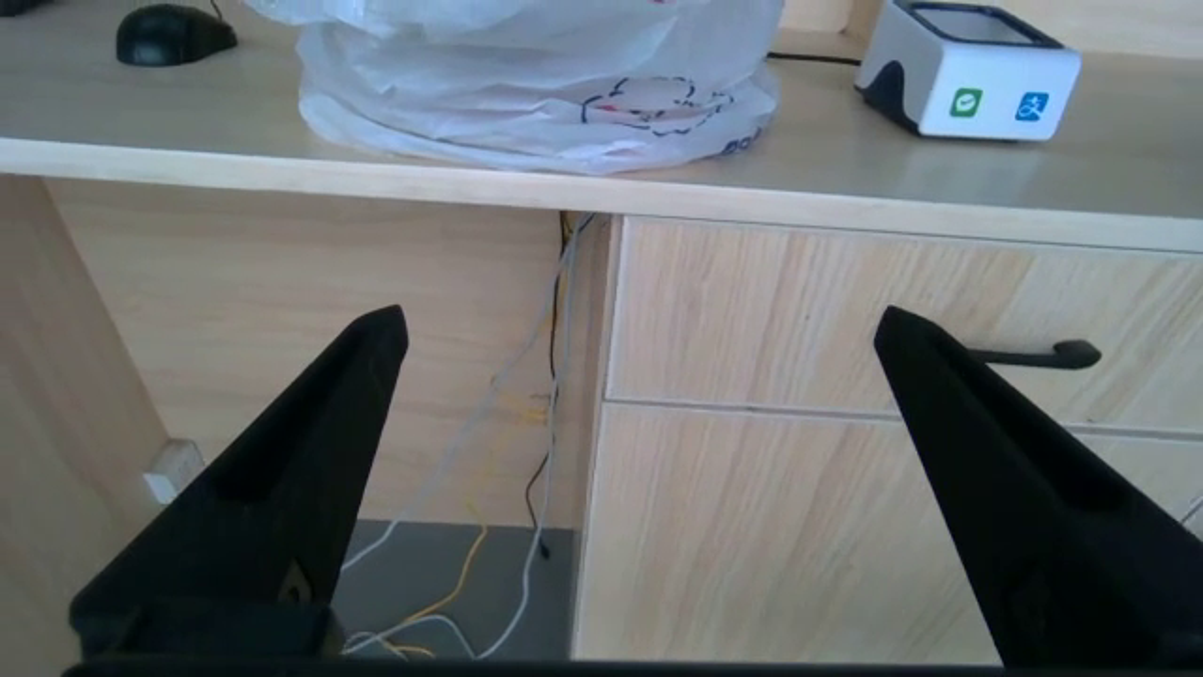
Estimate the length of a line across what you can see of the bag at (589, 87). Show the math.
True size ≈ 26.0 cm
Edges: (299, 87), (777, 87)
Size in pixels = 777 − 299 = 478 px
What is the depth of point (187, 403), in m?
1.09
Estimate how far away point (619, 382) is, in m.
0.40
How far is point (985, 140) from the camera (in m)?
0.41
